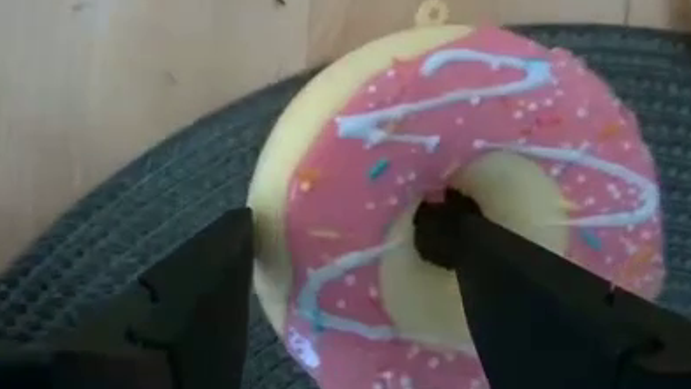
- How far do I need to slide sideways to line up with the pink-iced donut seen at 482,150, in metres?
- 0.022 metres right
